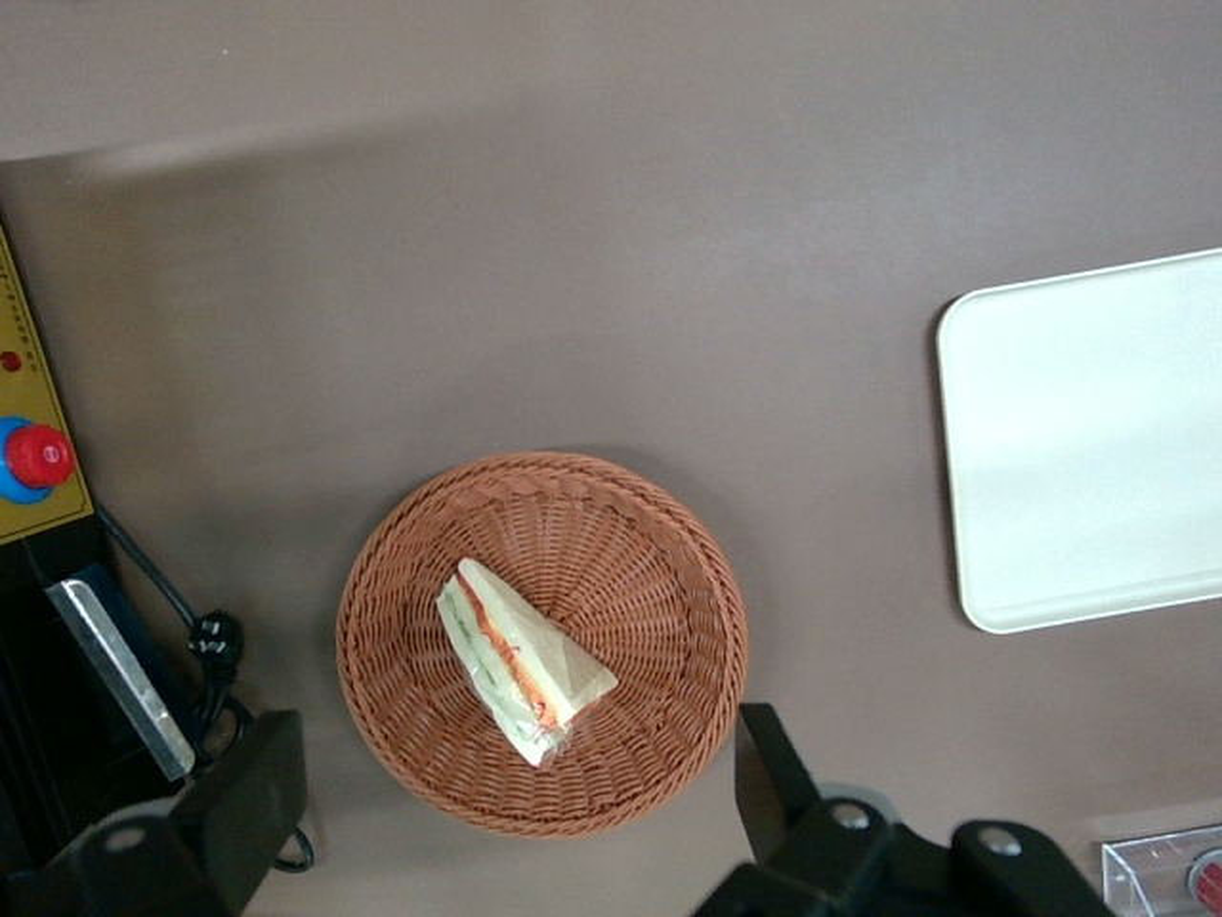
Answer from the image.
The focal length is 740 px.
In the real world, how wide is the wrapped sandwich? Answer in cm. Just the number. 6.8
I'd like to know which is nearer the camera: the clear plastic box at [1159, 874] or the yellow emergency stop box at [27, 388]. yellow emergency stop box
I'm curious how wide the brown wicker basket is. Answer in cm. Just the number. 28.9
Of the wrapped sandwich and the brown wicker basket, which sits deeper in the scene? brown wicker basket
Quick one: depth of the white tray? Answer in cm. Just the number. 55.3
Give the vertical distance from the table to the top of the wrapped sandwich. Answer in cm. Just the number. 12.3
